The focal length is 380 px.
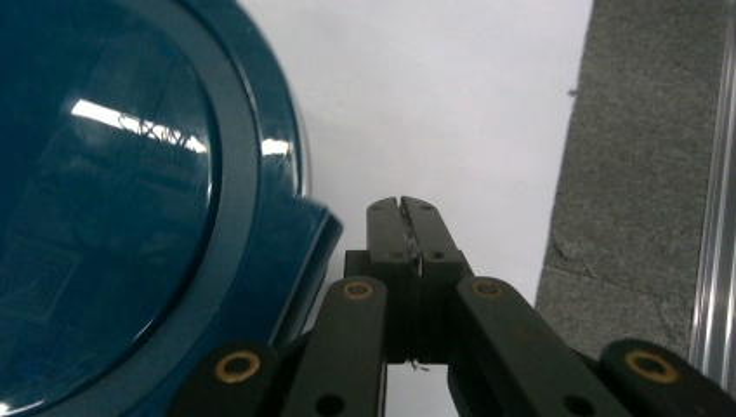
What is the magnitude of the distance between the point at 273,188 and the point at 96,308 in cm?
4.9

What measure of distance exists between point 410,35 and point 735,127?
1.04 meters

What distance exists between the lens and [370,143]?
0.17 meters

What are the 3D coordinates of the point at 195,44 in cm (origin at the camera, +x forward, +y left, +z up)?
(9.8, 4.5, 4.3)

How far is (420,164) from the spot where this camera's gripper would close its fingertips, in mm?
66

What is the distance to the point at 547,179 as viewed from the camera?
0.566ft

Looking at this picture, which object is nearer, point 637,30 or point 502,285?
point 502,285

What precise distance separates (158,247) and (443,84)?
0.14 metres

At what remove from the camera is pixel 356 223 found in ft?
0.54

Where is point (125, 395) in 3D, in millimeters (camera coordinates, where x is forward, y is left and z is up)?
(84, 54, -42)

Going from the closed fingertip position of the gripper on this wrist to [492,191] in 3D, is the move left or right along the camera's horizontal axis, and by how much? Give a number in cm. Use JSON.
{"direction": "right", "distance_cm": 4.7}

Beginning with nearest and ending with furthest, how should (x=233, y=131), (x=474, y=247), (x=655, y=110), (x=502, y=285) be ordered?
(x=502, y=285)
(x=233, y=131)
(x=474, y=247)
(x=655, y=110)

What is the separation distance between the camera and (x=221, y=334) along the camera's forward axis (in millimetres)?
82

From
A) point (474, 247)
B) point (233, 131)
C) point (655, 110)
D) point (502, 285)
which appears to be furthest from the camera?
point (655, 110)

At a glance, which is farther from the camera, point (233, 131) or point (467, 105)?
point (467, 105)

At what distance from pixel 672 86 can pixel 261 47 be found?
1132 millimetres

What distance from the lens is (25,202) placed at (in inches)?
3.54

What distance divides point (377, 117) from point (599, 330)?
831 mm

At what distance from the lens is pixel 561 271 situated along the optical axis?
2.641ft

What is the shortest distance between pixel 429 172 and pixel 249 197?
9.8 centimetres

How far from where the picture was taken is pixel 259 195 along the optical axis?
91 millimetres

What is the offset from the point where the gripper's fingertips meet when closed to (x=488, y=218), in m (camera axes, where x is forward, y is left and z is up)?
(0.055, -0.045, 0.002)

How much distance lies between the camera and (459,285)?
7.3 centimetres

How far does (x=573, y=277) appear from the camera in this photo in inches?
31.64

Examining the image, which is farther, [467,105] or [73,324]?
[467,105]

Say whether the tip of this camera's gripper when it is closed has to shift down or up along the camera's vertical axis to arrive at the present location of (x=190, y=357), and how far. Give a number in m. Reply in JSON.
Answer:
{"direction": "down", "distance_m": 0.027}

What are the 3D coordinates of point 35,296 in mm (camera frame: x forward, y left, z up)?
(87, 77, -20)
